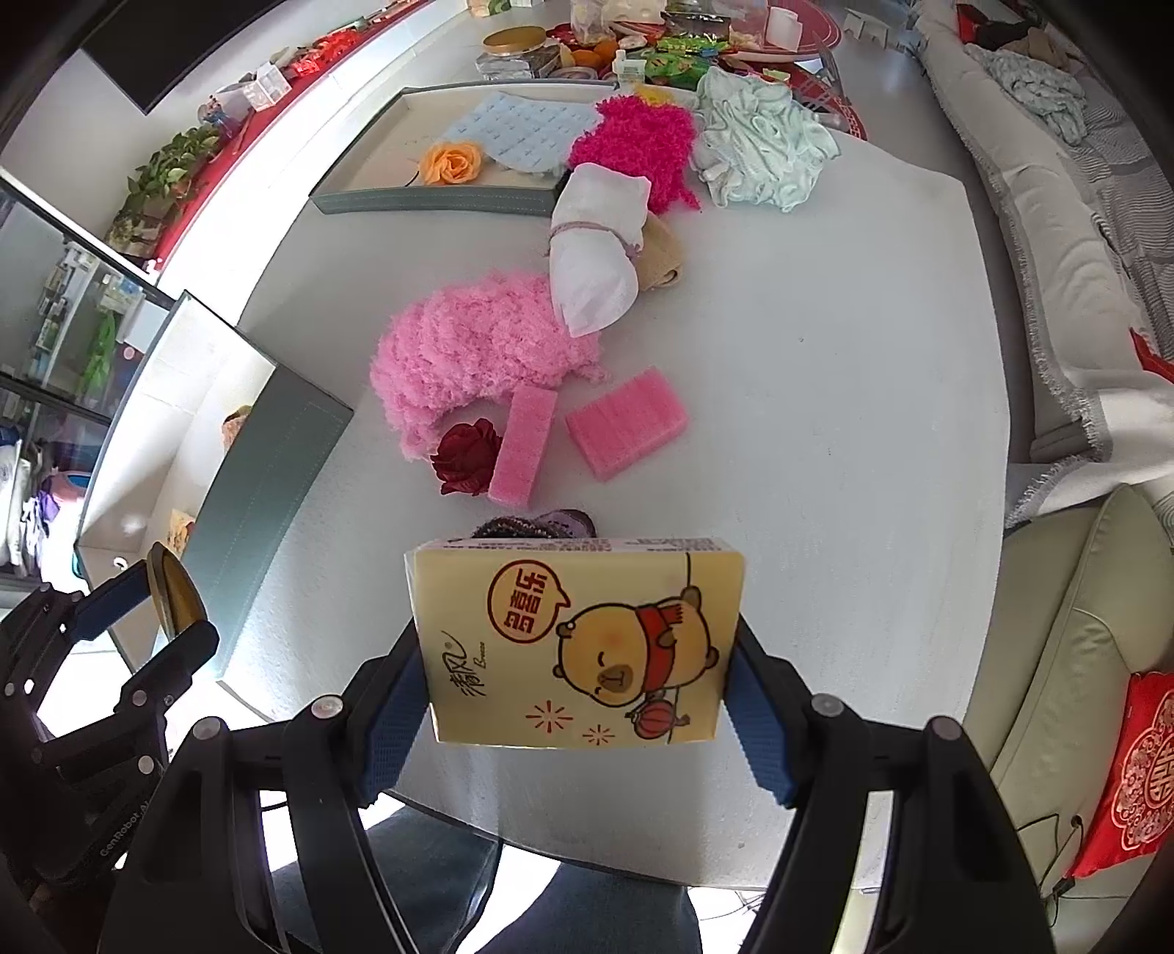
Reading the picture as a north-up map, is the pink foam roll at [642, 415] further south than the yellow tissue pack?
=> no
If this scene were split into depth-ordered layers for compositing, would the layer for the yellow tissue pack sit above the layer for the pink foam roll?
=> yes
